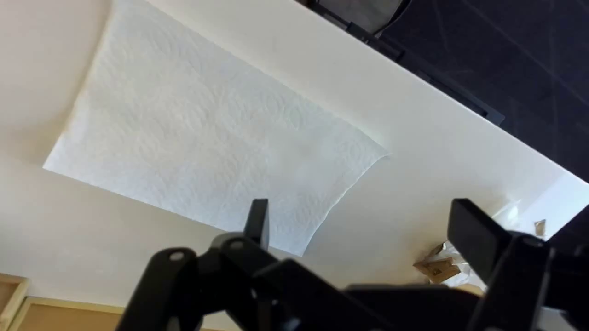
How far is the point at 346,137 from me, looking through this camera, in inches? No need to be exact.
14 in.

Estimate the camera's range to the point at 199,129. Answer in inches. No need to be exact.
12 in.

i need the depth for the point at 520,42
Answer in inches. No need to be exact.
49 in.

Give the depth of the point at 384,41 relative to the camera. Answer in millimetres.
1149 mm.

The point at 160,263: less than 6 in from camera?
Yes.

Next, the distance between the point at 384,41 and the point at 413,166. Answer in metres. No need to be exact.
0.89 m.

